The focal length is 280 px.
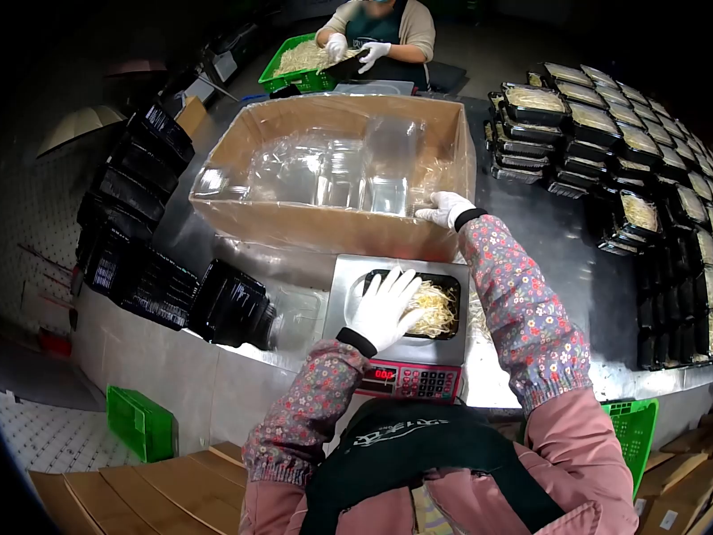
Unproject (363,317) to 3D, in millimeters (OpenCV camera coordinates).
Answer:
(11, 82, 445)

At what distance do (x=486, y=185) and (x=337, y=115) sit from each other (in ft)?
1.784

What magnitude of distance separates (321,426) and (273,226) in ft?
1.563

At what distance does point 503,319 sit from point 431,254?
336 millimetres

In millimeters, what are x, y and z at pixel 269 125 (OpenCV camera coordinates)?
(-334, -523, 889)

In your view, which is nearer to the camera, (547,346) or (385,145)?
(547,346)

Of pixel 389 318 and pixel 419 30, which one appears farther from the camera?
pixel 419 30

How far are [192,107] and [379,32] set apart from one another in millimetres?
1046

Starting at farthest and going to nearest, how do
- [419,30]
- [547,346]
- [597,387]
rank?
[419,30] → [597,387] → [547,346]

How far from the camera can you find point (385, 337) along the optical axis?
42.4cm

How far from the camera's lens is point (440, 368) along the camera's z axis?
1.721 ft

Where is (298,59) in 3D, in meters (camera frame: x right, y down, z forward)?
(-0.389, -1.253, 1.290)

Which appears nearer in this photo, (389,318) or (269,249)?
(389,318)

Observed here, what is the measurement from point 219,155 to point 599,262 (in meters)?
1.261

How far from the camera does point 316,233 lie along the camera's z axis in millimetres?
626

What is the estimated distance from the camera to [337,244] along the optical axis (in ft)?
2.115

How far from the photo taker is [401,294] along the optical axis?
474 mm

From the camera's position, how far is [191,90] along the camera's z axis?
2.322 meters

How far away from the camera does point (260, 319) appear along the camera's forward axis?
683 mm

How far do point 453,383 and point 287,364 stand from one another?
15.85 inches

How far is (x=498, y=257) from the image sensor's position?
13.21 inches

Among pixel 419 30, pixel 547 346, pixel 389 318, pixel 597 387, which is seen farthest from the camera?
pixel 419 30

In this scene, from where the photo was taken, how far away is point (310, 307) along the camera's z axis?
70.2 centimetres
